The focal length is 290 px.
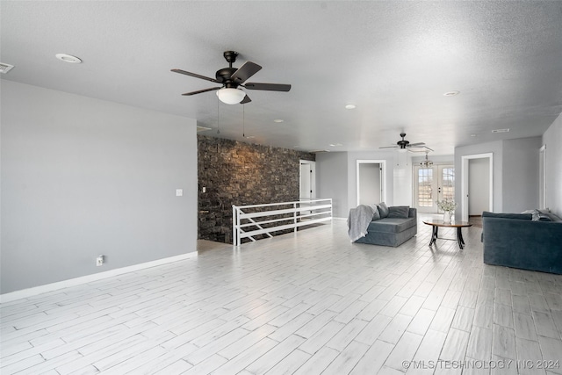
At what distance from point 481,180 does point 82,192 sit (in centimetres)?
1303

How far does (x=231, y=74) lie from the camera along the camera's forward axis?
2.58 m

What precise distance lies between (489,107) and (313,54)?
3.42m

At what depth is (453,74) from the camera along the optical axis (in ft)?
10.2

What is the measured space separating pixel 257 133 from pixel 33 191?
14.1 feet

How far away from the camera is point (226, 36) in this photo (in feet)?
7.63

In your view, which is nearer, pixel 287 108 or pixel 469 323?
pixel 469 323

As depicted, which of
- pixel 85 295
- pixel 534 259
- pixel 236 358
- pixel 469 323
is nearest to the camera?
pixel 236 358

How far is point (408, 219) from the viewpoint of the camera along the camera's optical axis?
22.1ft

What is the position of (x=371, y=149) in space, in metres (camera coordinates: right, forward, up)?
(3.11, 10.02, 1.30)

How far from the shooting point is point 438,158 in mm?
12188

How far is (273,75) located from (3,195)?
10.9ft

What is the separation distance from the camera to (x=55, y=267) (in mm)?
3666

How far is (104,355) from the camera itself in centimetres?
224

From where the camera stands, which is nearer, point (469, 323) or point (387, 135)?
point (469, 323)

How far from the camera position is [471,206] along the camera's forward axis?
11.6m

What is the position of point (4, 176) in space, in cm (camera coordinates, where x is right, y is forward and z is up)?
(-314, 329, 12)

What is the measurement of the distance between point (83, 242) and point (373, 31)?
4220 mm

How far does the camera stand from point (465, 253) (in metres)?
5.38

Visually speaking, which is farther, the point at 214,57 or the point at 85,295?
the point at 85,295

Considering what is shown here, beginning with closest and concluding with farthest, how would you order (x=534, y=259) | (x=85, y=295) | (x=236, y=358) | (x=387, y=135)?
1. (x=236, y=358)
2. (x=85, y=295)
3. (x=534, y=259)
4. (x=387, y=135)

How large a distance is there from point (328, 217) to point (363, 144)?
109 inches

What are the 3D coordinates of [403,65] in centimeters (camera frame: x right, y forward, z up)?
(121, 287, 121)
